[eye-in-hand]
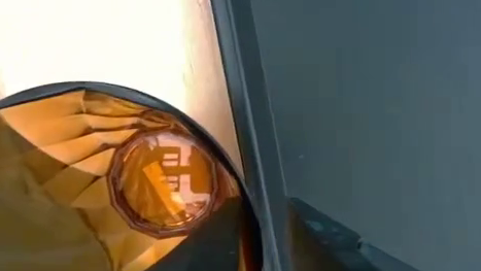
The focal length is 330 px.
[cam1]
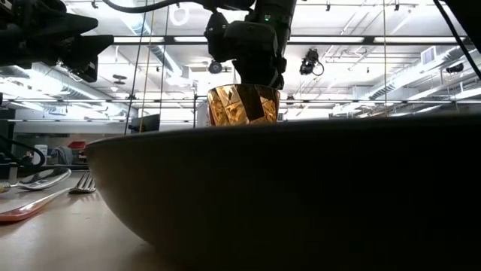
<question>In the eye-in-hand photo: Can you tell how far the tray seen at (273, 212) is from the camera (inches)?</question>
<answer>approximately 7.0 inches</answer>
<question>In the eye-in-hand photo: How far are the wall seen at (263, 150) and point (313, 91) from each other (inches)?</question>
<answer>approximately 1.7 inches</answer>
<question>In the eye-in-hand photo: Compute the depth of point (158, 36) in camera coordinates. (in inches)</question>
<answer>approximately 7.3 inches</answer>
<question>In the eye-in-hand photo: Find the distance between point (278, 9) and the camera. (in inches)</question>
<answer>approximately 7.2 inches</answer>
